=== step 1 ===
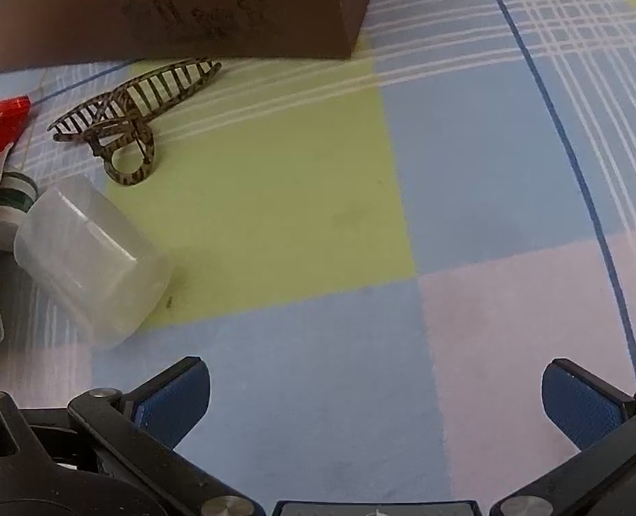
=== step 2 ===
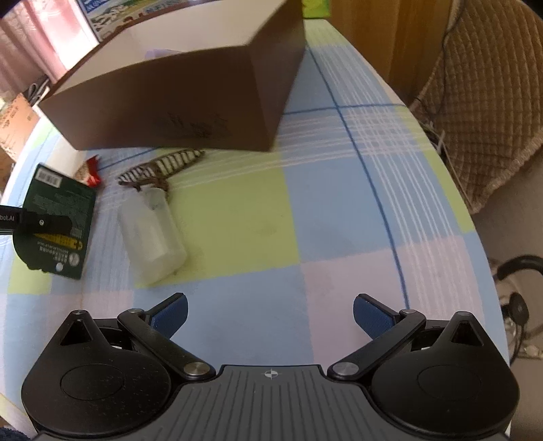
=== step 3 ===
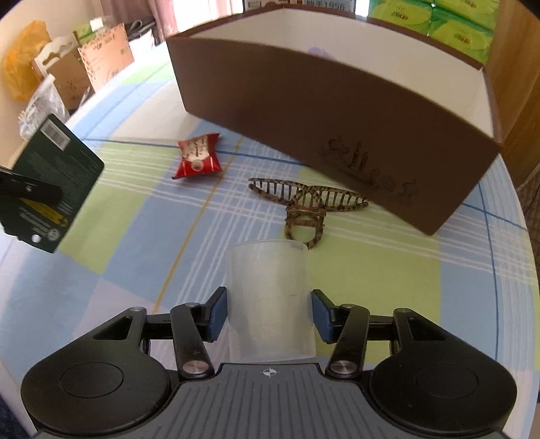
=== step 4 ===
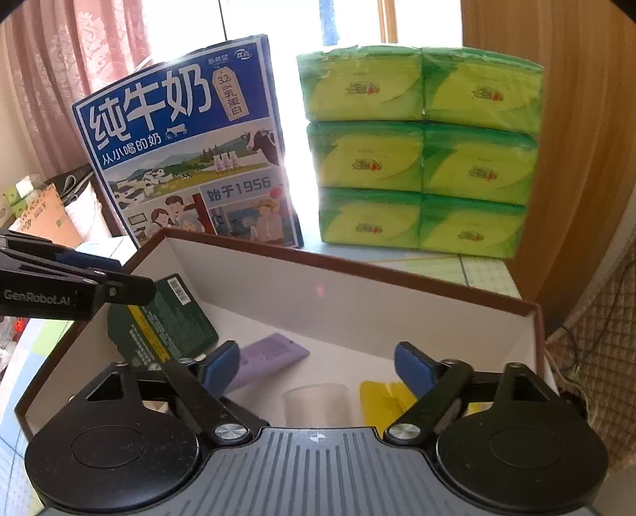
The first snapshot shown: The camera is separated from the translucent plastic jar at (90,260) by 20.3 cm.
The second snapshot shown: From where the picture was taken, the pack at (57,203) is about 19.6 cm away.
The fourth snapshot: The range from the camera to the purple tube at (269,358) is 26.0 cm.
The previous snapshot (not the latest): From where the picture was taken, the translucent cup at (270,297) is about 12.4 cm away.
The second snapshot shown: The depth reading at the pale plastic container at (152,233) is 20.8 cm.
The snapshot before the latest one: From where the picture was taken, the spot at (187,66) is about 23.3 cm away.
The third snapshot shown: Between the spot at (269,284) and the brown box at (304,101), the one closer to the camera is the spot at (269,284).
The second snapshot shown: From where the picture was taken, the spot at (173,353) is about 6.3 cm away.
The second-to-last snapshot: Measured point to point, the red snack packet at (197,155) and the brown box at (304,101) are 11.9 cm apart.
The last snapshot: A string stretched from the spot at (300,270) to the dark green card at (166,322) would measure 15.4 cm.
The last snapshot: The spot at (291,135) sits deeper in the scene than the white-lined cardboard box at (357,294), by 9.0 cm.
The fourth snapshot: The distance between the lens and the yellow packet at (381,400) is 22.4 cm.
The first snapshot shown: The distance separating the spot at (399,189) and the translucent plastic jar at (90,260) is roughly 13.5 cm.
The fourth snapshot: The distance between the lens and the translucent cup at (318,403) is 25.2 cm.
